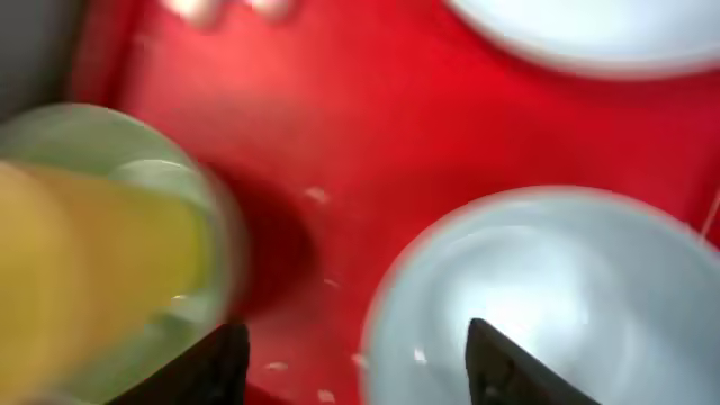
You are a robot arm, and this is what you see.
Camera-to-blue bowl at (540, 304) range?
(1) 2.0 inches
(2) 1.2 inches
(3) 3.5 inches
(4) 6.1 inches
=> 4
How far to the left or right of where the gripper is pointing is the blue bowl at (540, 304)?
(1) 3.1 inches to the right
(2) 3.1 inches to the left
=> 1
